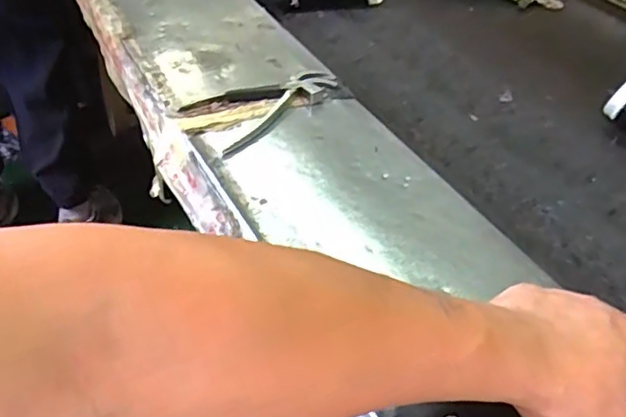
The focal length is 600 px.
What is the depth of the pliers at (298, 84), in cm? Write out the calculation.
Edge pixels: (222, 152), (338, 80)
Real size parallel to the image plane: about 16.3 cm
Size in the image = sqrt((338 - 222)^2 + (152 - 80)^2) = 137 px
Depth = focal length * real size / size in the image = 600 * 16.3 / 137 = 71.4 cm
